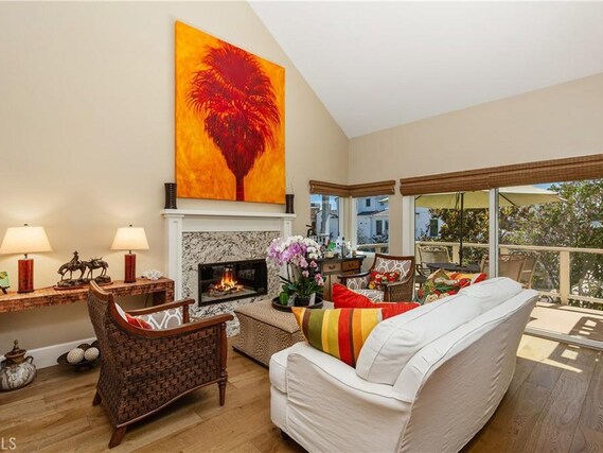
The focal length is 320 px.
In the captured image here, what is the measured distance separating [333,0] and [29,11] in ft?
10.1

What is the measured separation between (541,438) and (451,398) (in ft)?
3.15

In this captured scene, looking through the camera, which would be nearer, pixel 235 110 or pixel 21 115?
pixel 21 115

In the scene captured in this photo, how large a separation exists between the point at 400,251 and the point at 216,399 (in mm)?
3540

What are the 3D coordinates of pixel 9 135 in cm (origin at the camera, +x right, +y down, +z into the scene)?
(-253, -79, 272)

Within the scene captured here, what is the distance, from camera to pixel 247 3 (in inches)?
170

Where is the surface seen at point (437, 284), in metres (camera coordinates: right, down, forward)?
(1.15, 0.50, 2.74)

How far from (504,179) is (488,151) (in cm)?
44

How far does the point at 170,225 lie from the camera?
3.54 m

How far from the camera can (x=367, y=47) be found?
4143mm

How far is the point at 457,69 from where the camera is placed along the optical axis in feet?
12.9

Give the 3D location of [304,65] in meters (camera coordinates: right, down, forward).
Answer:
(0.04, -2.42, 4.82)

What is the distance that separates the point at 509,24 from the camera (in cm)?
330

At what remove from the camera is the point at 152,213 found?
138 inches

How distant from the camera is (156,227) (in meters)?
3.53

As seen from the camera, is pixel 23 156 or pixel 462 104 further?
pixel 462 104

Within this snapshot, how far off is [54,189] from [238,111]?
2255mm

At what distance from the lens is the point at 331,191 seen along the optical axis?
212 inches

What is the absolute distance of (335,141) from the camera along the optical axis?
5.52 m

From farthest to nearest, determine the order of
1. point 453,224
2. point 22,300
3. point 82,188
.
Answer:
1. point 453,224
2. point 82,188
3. point 22,300

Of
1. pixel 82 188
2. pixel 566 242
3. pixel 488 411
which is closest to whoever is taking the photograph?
pixel 488 411

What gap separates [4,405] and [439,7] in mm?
5231

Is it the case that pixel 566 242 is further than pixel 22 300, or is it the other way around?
pixel 566 242
